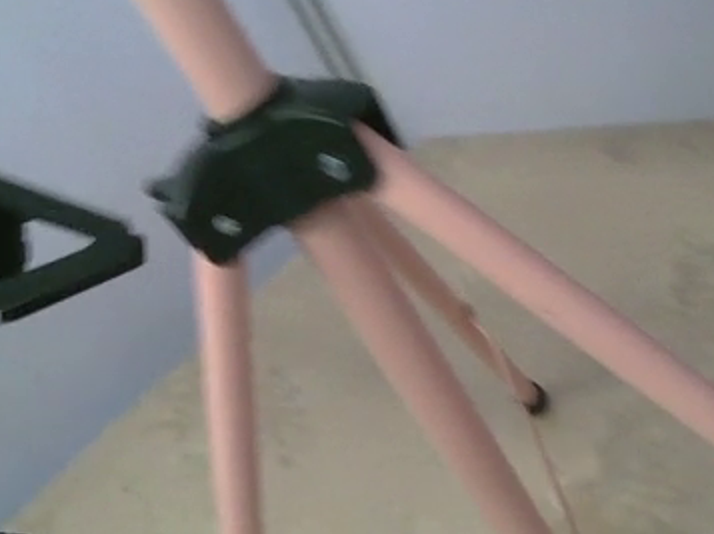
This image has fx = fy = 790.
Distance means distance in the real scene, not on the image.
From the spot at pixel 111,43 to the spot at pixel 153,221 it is 181 mm.
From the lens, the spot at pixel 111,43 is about 787 mm away.
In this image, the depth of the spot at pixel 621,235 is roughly 587 mm.
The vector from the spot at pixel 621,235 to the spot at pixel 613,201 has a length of 54 mm.
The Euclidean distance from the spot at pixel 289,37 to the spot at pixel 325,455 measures 530 mm.
